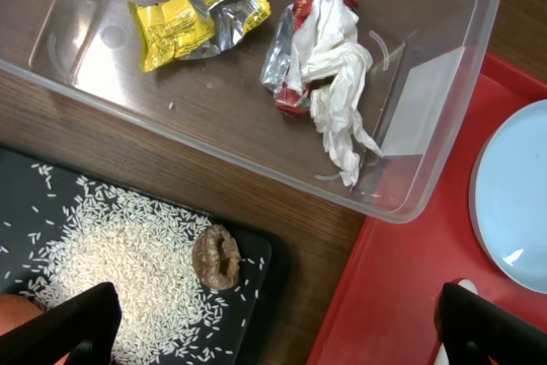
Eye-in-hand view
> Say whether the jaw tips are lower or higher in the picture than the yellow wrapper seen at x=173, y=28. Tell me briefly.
The jaw tips are lower in the picture.
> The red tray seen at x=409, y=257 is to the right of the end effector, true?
Yep.
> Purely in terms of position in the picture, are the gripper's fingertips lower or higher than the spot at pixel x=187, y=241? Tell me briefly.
In the picture, the gripper's fingertips appear lower than the spot at pixel x=187, y=241.
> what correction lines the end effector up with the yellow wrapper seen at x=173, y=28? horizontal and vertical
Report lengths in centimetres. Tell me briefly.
You'd go 8.2cm to the left and 6.9cm up.
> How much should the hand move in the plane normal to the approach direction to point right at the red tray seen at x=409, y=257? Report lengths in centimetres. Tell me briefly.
Move 12.1cm to the right and 12.5cm down.
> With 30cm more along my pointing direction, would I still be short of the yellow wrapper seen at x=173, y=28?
Nope.
